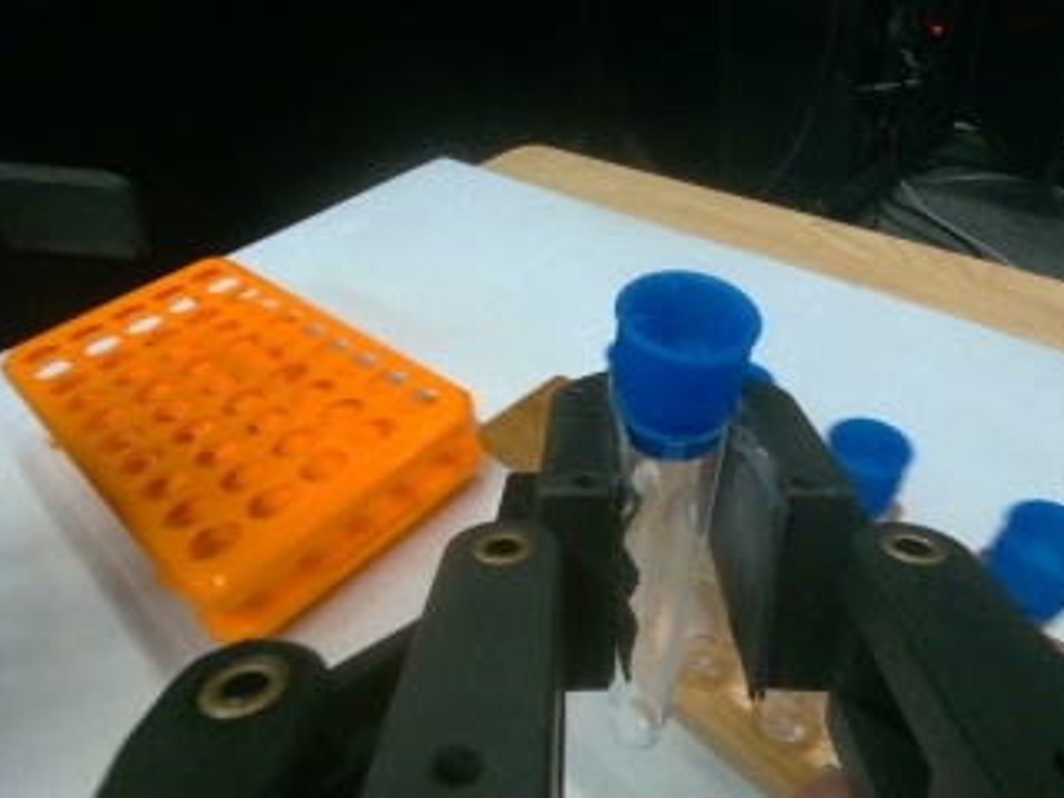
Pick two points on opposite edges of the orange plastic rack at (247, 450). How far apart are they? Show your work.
Real span ≈ 12.2 cm
Edges: (118, 511), (357, 331)
Span in pixels = √((357 − 118)² + (511 − 331)²) = 299 px
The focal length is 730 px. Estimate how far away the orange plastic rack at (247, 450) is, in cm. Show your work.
Distance from the camera = focal length × real span / span in pixels = 730 × 12.2 / 299 = 29.8 cm
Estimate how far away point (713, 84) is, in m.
1.540
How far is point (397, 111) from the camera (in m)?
1.364
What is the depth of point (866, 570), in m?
0.066
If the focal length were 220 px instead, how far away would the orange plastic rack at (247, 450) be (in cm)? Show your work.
Distance from the camera = focal length × real span / span in pixels = 220 × 12.2 / 299 = 9.0 cm
